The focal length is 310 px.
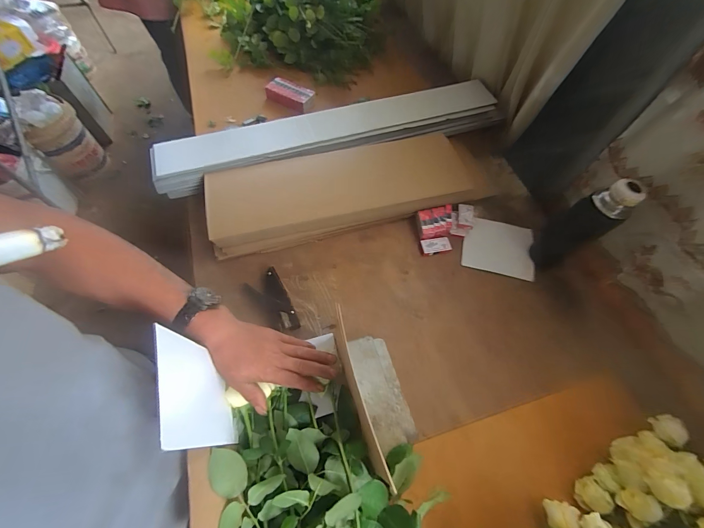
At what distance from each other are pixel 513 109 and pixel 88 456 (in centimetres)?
111.8

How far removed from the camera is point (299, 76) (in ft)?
3.358

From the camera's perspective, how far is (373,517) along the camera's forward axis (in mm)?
426

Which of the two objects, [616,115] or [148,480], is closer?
[148,480]

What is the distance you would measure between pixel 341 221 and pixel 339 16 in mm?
726

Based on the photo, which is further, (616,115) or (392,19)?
(392,19)

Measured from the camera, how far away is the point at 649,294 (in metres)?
0.629

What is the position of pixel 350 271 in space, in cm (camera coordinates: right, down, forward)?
(-0.4, 1.8, 72.6)

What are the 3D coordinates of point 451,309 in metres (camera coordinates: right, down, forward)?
(0.226, 0.103, 0.694)

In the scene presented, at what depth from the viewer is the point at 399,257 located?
0.742 m

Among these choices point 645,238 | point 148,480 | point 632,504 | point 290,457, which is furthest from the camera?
point 645,238

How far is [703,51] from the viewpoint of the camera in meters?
0.496

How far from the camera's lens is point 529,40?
79.2 centimetres

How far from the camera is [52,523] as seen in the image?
18.9 cm

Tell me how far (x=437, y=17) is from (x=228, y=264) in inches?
45.58

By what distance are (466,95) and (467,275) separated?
570mm

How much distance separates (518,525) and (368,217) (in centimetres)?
63.4

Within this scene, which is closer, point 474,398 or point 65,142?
point 474,398

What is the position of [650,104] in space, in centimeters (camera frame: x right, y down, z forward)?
(57.0, -30.4, 58.6)

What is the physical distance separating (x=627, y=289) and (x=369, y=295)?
56.2 cm

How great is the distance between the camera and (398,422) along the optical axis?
0.559m

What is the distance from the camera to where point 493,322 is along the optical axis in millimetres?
682

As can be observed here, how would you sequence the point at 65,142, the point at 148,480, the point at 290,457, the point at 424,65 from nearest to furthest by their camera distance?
the point at 148,480 → the point at 290,457 → the point at 424,65 → the point at 65,142
